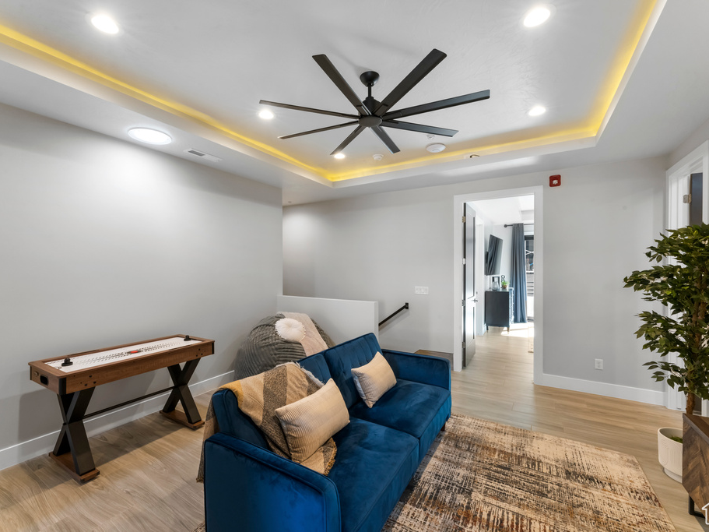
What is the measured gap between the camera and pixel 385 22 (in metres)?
1.85

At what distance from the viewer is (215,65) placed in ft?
7.24

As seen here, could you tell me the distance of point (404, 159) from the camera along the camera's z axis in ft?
14.1

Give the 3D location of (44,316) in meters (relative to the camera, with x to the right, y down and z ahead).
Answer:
(-2.41, 0.39, 2.43)

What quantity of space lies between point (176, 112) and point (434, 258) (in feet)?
11.6

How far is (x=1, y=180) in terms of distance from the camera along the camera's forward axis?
7.28ft

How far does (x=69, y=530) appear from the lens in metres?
1.72

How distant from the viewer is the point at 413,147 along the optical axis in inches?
151

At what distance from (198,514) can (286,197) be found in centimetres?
431

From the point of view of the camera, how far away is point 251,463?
1.36 meters

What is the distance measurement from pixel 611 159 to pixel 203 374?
16.5 ft

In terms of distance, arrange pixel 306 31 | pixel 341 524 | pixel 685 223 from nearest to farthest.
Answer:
pixel 341 524
pixel 306 31
pixel 685 223

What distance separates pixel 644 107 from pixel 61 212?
4.47m

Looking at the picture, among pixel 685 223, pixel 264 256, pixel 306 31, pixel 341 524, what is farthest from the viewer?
pixel 264 256

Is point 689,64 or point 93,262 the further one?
point 93,262

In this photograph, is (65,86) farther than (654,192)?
No

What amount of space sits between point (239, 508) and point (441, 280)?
3.77 m

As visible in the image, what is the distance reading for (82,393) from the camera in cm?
218

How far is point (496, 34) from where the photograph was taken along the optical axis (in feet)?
6.46

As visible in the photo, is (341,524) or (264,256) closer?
(341,524)

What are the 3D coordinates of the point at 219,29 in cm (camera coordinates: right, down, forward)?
(-79, -137, 187)

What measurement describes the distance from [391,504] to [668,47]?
8.95 ft

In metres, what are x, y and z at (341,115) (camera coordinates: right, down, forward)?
(-0.09, -0.98, 2.14)
